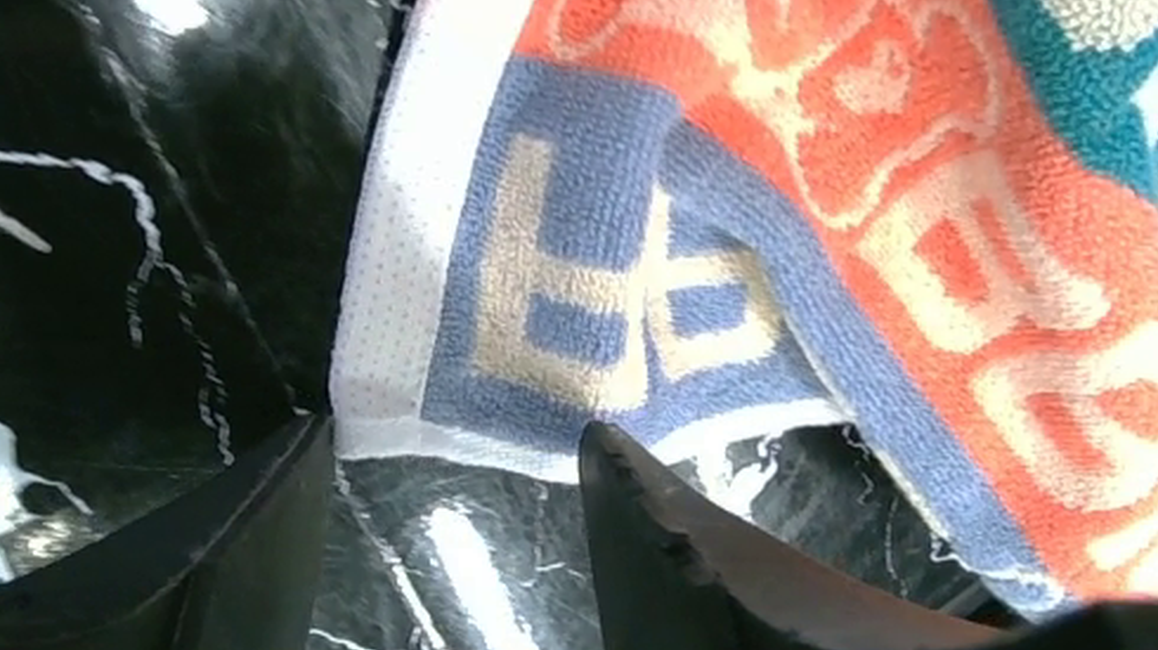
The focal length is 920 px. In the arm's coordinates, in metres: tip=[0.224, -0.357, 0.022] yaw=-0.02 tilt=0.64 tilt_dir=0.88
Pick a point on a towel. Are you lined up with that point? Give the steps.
Towel: at (797, 114)
Going straight down, the gripper lands at: (439, 438)
Offset right in the picture ~ 0.062 m
Offset up in the picture ~ 0.051 m
Picture right, in the arm's axes = (cos(yaw), sin(yaw)) = (cos(-0.02), sin(-0.02)) = (1.000, -0.020)
Picture up, in the arm's axes = (-sin(yaw), cos(yaw)) = (0.020, 1.000)
Move = offset right * picture right + offset up * picture up = 0.062 * (1.000, -0.020) + 0.051 * (0.020, 1.000) = (0.063, 0.050) m
Goal = tip + move = (0.224, -0.357) + (0.063, 0.050) = (0.287, -0.307) m
Length of the move = sqrt(0.063**2 + 0.050**2) = 0.080 m
Lined up (within 0.02 m)? 0.080 >= 0.02, so no
